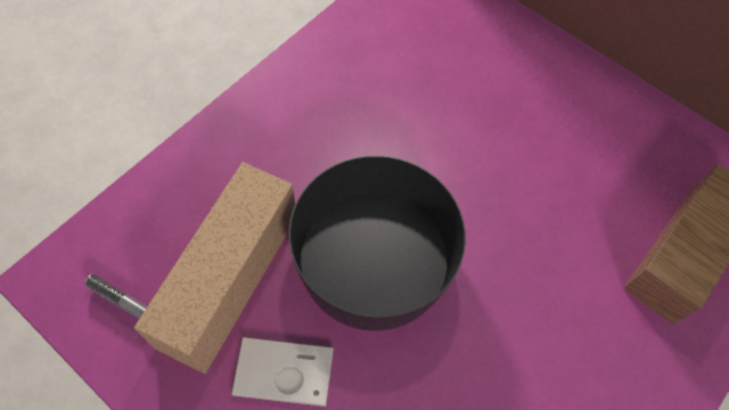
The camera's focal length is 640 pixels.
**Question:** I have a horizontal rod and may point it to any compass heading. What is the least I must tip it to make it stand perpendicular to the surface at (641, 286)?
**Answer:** 0 deg

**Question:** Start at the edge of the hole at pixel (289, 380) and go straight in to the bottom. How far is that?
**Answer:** 0.4 centimeters

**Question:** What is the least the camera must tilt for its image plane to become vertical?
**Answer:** 63 deg

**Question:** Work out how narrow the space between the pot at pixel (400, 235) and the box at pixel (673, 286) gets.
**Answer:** 19.1 centimeters

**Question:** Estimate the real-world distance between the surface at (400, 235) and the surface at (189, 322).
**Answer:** 25.7 centimeters

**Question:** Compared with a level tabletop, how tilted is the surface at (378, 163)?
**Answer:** 86 deg

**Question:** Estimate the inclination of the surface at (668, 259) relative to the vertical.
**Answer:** 90 deg

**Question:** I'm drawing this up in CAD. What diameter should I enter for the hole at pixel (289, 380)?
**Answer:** 2.9 centimeters

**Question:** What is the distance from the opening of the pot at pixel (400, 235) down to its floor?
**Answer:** 7.3 centimeters

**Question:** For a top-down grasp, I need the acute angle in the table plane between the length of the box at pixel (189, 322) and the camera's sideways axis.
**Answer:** 65 deg

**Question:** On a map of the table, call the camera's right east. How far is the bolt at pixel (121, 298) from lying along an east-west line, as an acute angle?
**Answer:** 30 deg

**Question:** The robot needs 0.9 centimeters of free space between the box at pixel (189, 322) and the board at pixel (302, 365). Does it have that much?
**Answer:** Yes

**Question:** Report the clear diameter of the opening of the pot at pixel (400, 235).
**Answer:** 17.9 centimeters

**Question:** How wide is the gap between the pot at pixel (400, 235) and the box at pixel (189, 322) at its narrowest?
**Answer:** 1.2 centimeters

